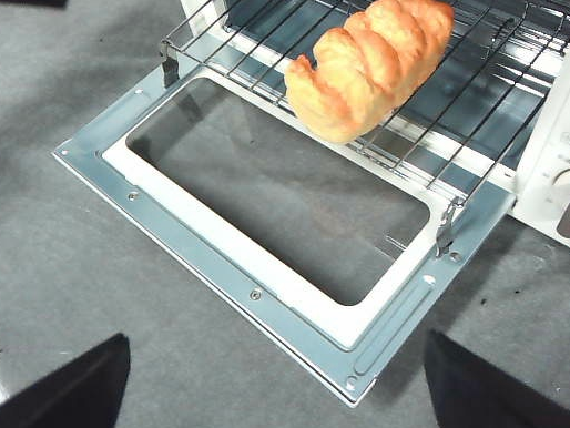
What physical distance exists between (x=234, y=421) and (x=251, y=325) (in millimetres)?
62

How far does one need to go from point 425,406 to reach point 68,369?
0.816 ft

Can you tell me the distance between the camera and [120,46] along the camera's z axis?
511 mm

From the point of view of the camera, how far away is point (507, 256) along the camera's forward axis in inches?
13.32

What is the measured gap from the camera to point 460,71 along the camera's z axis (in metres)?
0.412

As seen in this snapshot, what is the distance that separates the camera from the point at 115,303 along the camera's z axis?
0.359 metres

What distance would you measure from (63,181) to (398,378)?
1.029ft

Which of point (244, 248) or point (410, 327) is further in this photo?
point (244, 248)

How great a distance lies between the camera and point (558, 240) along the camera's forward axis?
0.310m

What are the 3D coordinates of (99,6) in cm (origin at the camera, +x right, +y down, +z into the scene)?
(-20.2, -22.6, 55.0)

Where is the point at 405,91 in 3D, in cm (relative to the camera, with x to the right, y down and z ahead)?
(6.9, -7.0, 29.1)

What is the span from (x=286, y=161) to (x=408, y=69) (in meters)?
0.145

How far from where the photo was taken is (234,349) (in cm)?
33.0

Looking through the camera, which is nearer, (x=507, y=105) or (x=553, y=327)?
(x=553, y=327)

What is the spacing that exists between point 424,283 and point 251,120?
0.216 metres

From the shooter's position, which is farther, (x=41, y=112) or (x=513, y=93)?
(x=41, y=112)

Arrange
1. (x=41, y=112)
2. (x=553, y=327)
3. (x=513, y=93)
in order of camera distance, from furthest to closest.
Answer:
(x=41, y=112) → (x=513, y=93) → (x=553, y=327)

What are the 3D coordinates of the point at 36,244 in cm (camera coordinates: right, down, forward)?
(-19.8, 2.4, 39.6)

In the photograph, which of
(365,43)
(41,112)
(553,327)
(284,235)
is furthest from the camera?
(41,112)

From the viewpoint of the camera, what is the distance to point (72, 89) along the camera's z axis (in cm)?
48.6

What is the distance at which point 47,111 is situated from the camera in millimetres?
475

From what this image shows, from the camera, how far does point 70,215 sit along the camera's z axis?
40.7 centimetres

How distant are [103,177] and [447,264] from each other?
0.249m
